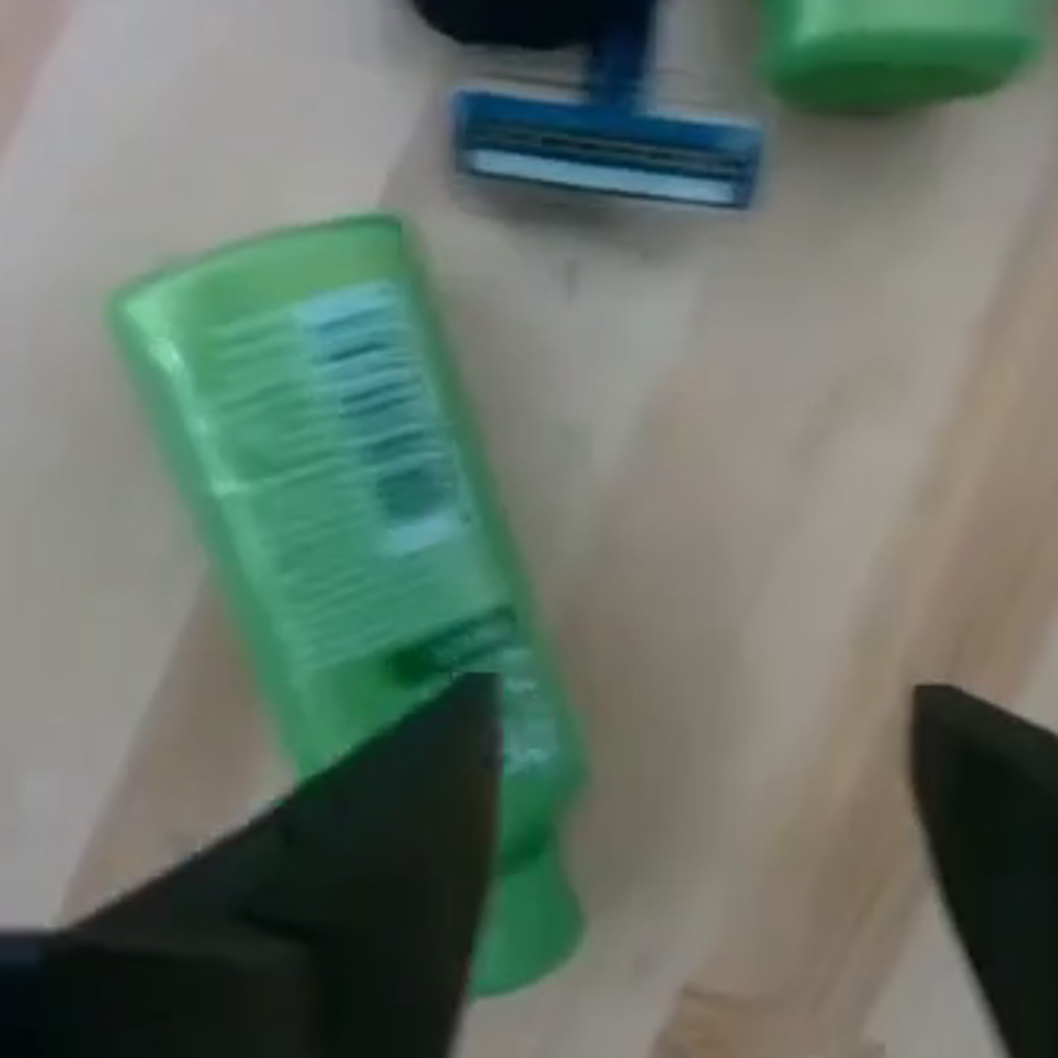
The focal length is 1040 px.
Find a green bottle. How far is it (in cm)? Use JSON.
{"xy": [336, 485], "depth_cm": 11.9}
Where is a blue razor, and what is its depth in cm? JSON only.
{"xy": [607, 151], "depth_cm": 13.6}
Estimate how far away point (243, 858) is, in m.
0.07
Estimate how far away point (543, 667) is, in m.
0.13
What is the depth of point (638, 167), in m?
0.14
